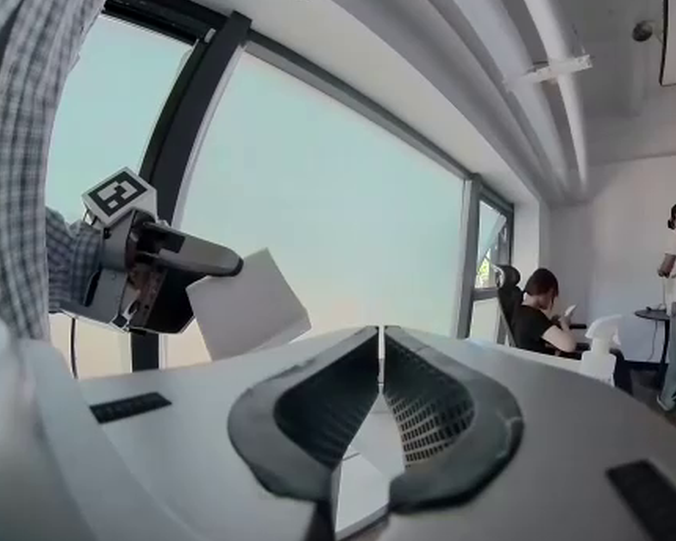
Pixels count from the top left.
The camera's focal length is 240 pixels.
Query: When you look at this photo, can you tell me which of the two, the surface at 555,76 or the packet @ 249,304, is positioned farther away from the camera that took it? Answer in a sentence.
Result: Of the surface at 555,76 and the packet @ 249,304, the more remote from the camera is the surface at 555,76.
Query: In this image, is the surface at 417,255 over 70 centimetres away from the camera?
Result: yep
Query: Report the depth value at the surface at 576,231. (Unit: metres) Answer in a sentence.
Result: The surface at 576,231 lies at roughly 2.027 metres from the camera.
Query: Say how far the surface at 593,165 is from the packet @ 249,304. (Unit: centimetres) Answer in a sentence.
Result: The distance from the surface at 593,165 to the packet @ 249,304 is 379.2 centimetres.
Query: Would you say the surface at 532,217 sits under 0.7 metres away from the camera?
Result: nope
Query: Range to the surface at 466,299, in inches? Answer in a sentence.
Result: The estimated depth of the surface at 466,299 from the camera is 58.6 inches.
